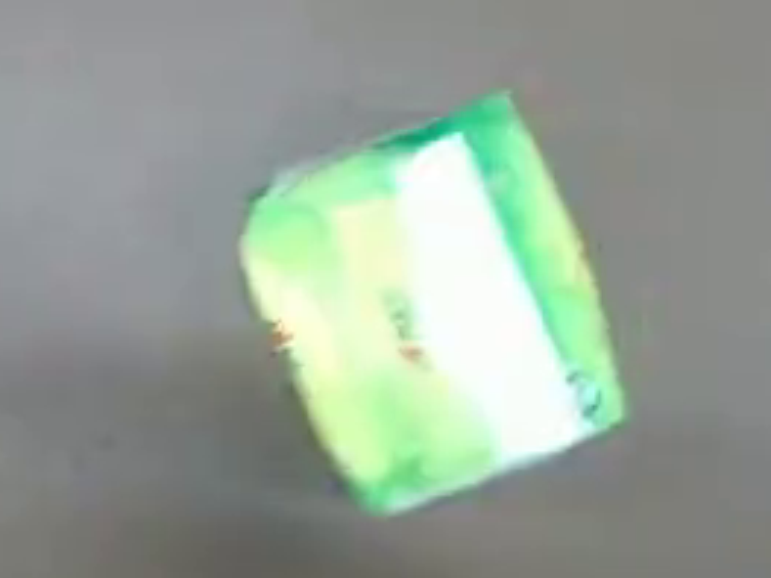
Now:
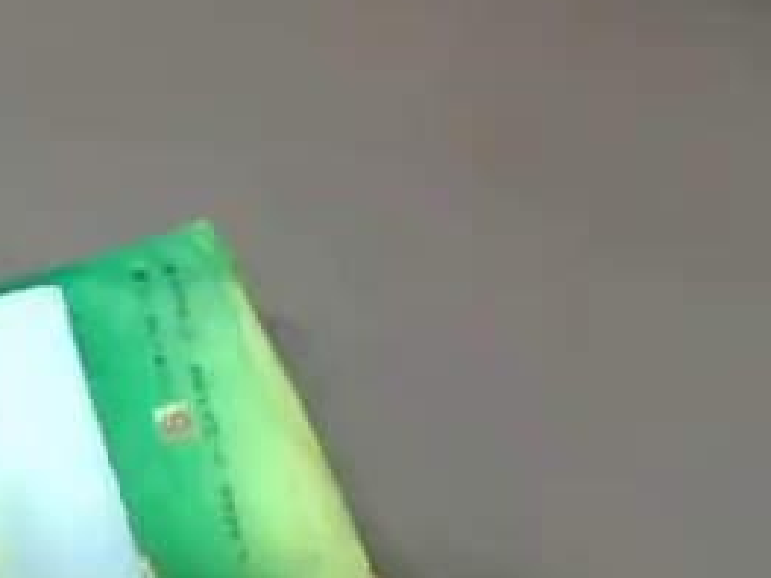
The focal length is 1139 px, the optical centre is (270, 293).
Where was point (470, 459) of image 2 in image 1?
[616, 194]
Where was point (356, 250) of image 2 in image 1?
[549, 87]
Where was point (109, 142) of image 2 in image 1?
[411, 39]
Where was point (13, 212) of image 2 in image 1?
[364, 84]
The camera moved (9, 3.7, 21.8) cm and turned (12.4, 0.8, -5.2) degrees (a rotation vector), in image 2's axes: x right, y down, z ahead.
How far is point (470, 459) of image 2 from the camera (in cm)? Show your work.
Same point in image 1: (616, 194)
Lens distortion: small
With the camera's turn undone = (616, 194) rotated by (-12.4, -0.8, 5.2) degrees = (598, 472)
Shift in x = 598 − 470 = 128 px
Pixels from centre = 598 − 270 = 328 px
Depth = (focal length × move right − pixels from centre × move ahead) ÷ shift = (1139 × 9 − 328 × 21.8) ÷ 128 = (10251 − 7150.4) ÷ 128 = 3100.6 ÷ 128 = 24.2 cm
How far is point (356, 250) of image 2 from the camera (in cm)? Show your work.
Same point in image 1: (549, 87)
Lens distortion: small
With the camera's turn undone = (549, 87) rotated by (-12.4, -0.8, 5.2) degrees = (535, 361)
Shift in x = 535 − 356 = 179 px
Pixels from centre = 535 − 270 = 265 px
Depth = (focal length × move right − pixels from centre × move ahead) ÷ shift = (1139 × 9 − 265 × 21.8) ÷ 179 = (10251 − 5777) ÷ 179 = 4474 ÷ 179 = 25.0 cm
